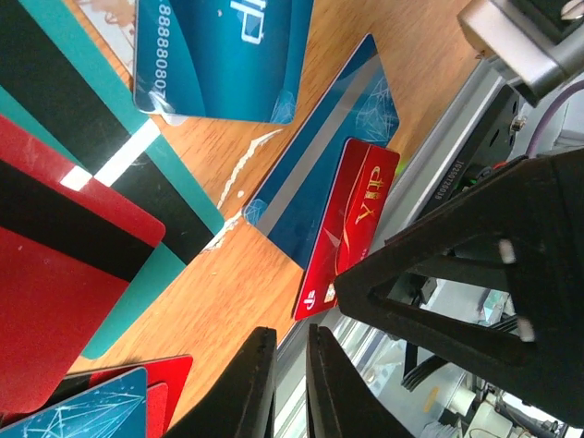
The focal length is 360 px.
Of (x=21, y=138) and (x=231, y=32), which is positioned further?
(x=231, y=32)

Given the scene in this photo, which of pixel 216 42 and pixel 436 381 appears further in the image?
pixel 436 381

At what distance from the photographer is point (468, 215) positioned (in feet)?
0.318

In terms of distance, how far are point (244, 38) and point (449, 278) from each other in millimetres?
149

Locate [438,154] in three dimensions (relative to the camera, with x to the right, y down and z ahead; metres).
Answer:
(0.091, -0.040, 0.226)

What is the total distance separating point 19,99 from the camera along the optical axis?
66 millimetres

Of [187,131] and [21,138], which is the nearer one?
[21,138]

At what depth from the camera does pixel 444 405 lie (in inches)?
22.50

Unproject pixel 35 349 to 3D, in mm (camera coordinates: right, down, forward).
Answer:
(-58, 30, 81)

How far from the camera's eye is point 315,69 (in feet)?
0.395

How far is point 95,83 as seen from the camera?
7.4cm

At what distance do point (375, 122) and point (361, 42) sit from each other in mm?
36

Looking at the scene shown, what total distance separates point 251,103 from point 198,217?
0.037 meters

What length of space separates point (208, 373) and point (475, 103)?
22.7 cm

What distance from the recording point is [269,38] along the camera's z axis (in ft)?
0.333

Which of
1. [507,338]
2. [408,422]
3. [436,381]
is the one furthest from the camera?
[436,381]

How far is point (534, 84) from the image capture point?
0.352ft

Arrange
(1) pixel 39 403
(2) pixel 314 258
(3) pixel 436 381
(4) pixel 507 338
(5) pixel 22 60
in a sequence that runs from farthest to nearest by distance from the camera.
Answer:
(3) pixel 436 381
(2) pixel 314 258
(4) pixel 507 338
(1) pixel 39 403
(5) pixel 22 60

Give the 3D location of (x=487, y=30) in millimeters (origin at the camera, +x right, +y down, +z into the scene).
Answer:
(60, -57, 109)

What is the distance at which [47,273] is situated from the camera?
3.07 inches

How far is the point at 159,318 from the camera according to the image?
0.109 metres

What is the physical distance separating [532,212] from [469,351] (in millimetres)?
46

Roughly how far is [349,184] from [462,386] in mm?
619
